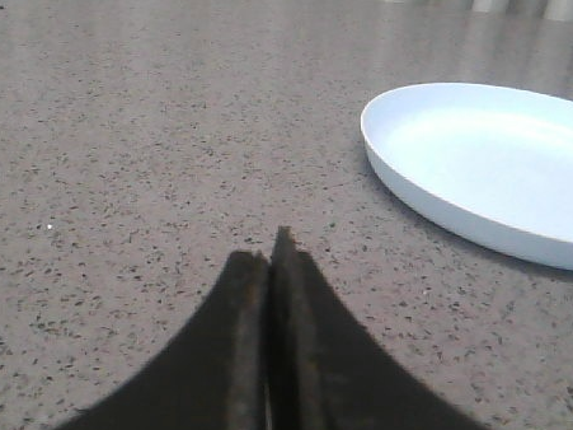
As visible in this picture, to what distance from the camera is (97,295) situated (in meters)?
0.224

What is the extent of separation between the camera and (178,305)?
22.5 centimetres

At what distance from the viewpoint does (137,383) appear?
0.074 metres

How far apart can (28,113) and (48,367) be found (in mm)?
194

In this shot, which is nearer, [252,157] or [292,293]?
[292,293]

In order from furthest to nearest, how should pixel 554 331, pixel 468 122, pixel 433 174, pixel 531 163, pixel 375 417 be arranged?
pixel 468 122
pixel 531 163
pixel 433 174
pixel 554 331
pixel 375 417

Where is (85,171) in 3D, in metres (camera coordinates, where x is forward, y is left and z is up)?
(0.296, 0.096, 0.021)

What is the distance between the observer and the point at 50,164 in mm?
298

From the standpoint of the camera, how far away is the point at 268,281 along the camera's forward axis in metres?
0.113

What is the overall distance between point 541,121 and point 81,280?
0.308m

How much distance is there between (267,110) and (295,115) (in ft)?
0.060

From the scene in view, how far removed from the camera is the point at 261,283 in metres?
0.106

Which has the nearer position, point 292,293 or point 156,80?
point 292,293

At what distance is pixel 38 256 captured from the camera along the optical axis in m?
0.239

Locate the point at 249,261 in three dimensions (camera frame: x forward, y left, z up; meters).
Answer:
(0.113, 0.007, -0.008)

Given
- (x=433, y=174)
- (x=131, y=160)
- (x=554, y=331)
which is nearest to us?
(x=554, y=331)

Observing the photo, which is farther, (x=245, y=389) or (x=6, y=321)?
(x=6, y=321)

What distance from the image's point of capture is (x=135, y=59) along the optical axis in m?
0.442

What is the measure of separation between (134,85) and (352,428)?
14.20 inches

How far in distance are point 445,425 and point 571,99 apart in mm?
469

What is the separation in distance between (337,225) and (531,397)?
0.347 ft

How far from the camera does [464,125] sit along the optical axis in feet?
1.304

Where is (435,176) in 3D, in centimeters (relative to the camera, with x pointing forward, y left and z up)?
(33.6, -8.0, 2.1)
